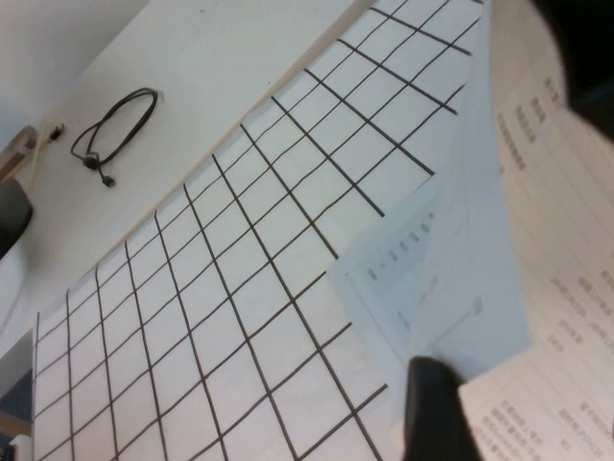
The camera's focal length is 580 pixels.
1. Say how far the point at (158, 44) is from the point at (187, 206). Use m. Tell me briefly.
roughly 0.448 m
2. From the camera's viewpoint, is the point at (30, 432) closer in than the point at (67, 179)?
yes
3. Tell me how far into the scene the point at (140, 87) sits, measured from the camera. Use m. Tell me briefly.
Maybe 0.824 m.
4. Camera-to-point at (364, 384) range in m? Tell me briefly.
Approximately 0.317 m.
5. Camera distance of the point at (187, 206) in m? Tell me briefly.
Approximately 0.549 m.
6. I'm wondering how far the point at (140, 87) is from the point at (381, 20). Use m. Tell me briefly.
About 0.415 m apart.
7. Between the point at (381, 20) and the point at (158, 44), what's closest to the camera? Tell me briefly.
The point at (381, 20), by the look of it.
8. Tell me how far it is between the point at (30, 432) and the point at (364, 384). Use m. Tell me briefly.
Just about 0.319 m.
